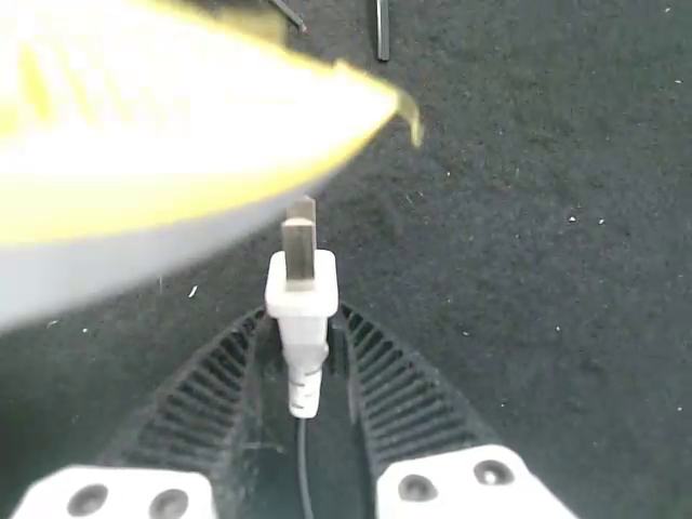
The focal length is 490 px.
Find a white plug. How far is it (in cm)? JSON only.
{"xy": [301, 292], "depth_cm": 11.2}
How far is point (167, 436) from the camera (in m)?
0.084
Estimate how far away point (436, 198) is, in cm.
18.8
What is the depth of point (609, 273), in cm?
19.6
